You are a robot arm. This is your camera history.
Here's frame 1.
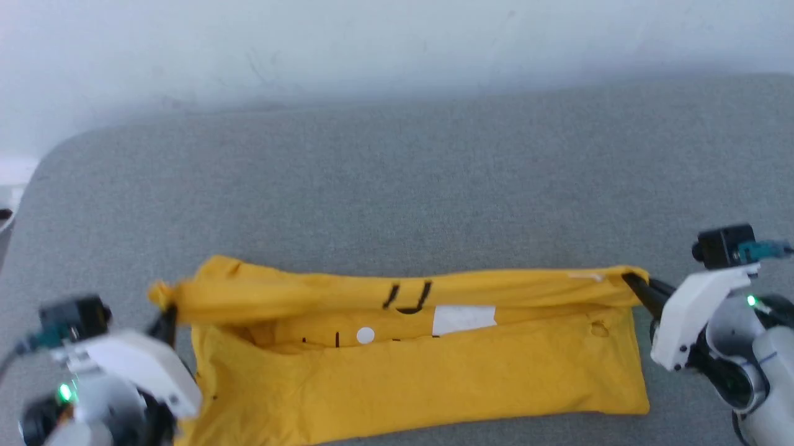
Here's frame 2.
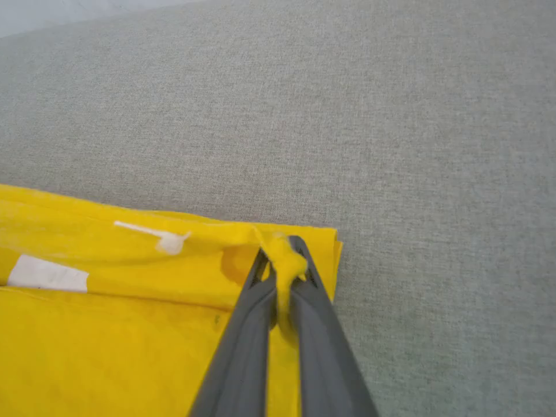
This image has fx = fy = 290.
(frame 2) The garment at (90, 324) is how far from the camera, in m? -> approx. 0.16 m
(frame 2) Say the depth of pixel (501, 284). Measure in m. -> approx. 0.13 m
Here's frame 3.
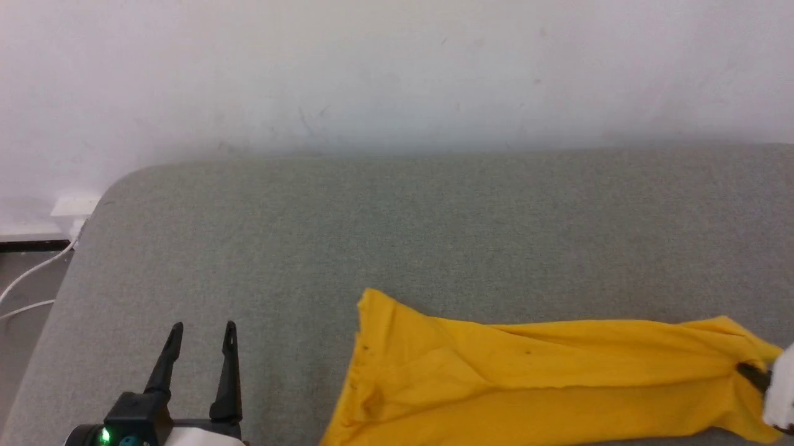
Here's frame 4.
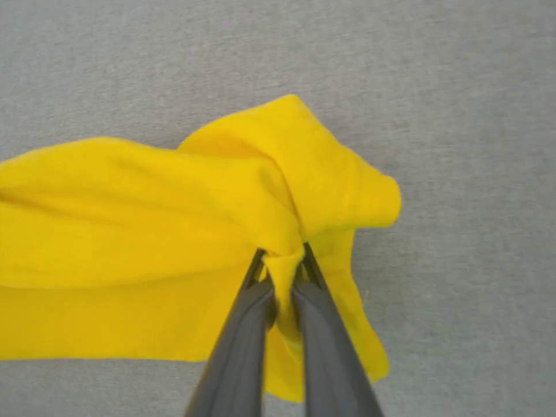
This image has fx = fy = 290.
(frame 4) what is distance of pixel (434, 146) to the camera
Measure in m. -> approx. 0.14 m
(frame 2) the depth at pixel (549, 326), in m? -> approx. 0.12 m
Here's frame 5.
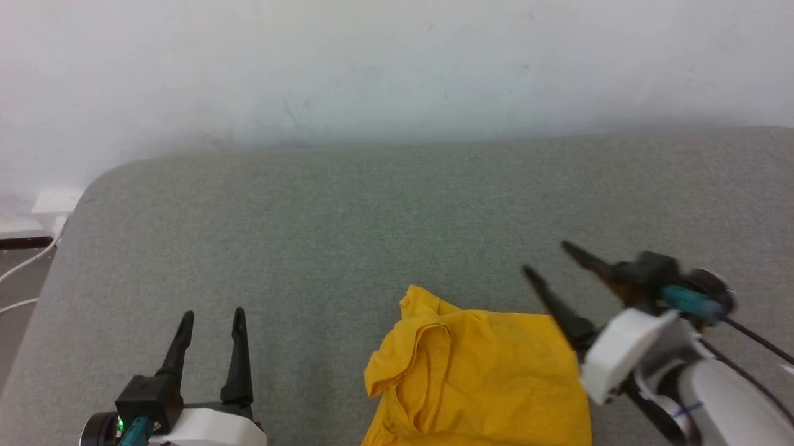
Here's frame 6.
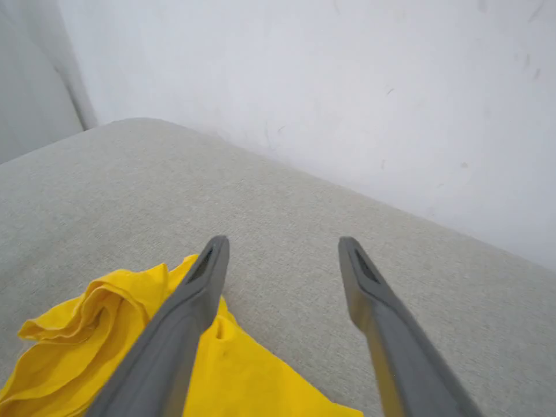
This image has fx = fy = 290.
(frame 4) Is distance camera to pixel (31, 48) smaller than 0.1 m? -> no
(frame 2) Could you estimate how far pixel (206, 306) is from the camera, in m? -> approx. 0.15 m
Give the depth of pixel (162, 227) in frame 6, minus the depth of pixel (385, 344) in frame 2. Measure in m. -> 0.20 m
